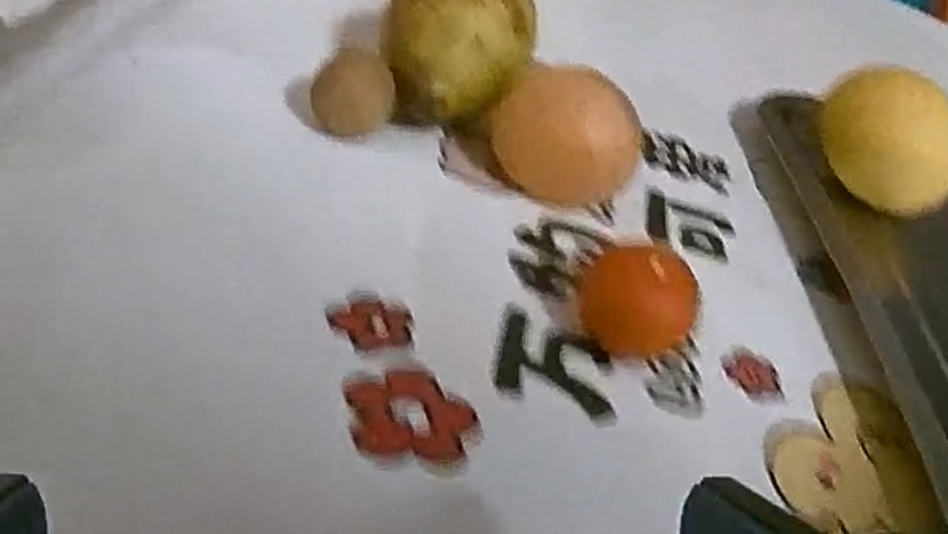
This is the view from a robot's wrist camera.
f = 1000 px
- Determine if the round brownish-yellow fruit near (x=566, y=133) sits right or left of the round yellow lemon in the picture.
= left
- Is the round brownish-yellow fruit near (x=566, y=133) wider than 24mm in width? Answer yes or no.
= yes
